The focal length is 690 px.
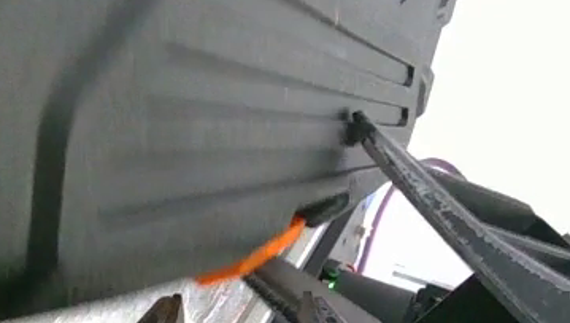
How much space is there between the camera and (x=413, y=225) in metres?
0.70

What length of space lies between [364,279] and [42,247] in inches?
13.52

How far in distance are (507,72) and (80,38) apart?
23.14 inches

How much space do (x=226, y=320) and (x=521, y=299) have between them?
0.614 ft

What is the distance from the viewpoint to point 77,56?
3.84 inches

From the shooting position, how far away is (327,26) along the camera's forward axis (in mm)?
167

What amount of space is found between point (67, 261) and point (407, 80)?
147mm

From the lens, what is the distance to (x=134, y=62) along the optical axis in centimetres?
10.9

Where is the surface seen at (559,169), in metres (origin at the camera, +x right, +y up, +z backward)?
(0.257, -0.009, -0.660)

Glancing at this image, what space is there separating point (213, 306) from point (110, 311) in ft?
0.30

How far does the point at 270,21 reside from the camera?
0.466ft

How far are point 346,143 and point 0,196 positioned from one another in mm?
121

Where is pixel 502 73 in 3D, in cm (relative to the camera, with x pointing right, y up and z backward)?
(19.5, 7.7, -63.8)

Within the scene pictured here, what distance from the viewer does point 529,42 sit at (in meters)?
0.62

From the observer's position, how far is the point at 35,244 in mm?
100

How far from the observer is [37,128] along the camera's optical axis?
0.310 feet

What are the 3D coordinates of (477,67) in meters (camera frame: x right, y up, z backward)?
(0.174, 0.084, -0.645)

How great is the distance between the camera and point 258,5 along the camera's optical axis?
0.446ft
